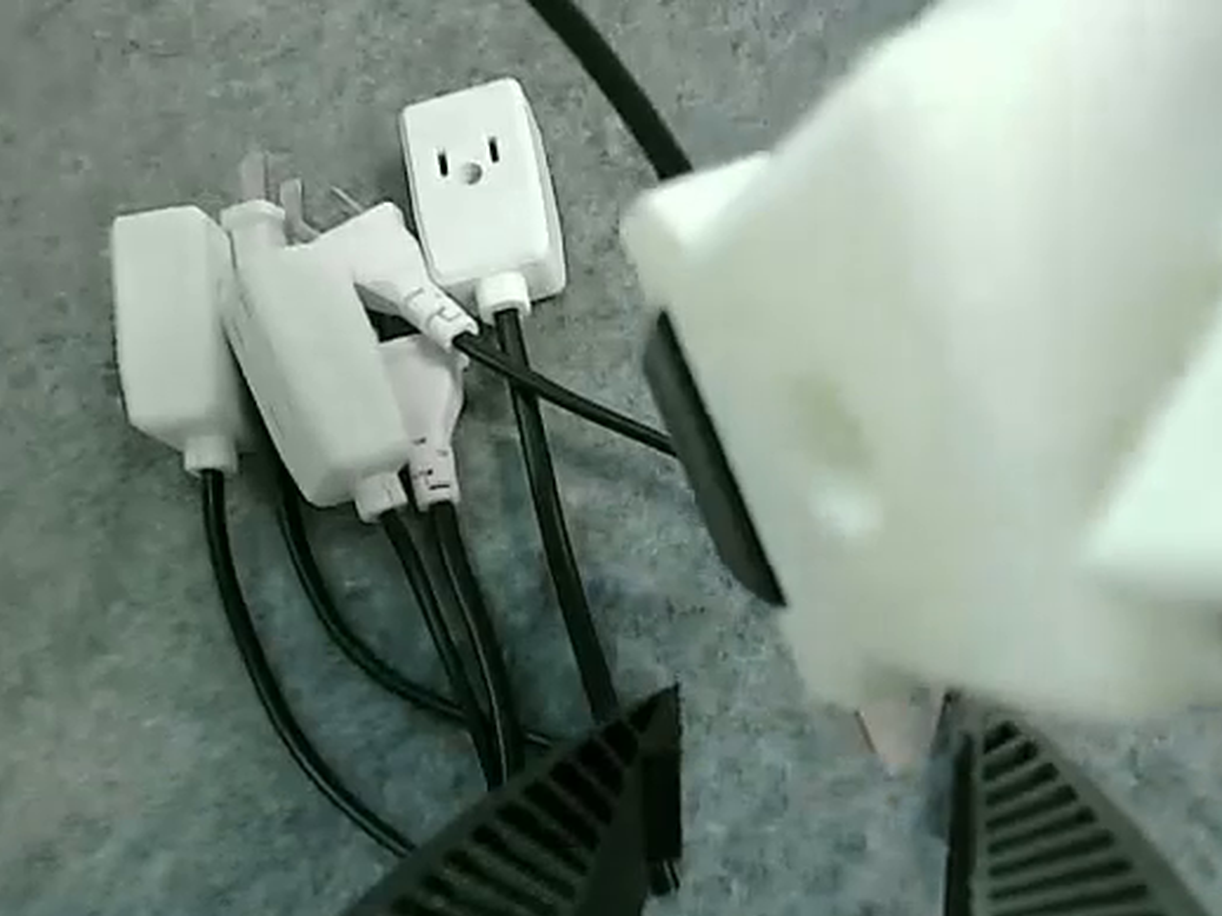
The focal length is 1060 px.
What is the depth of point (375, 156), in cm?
26.5
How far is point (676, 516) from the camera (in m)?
0.226
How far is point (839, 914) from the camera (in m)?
0.198
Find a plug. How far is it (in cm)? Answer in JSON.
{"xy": [474, 147], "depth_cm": 23.7}
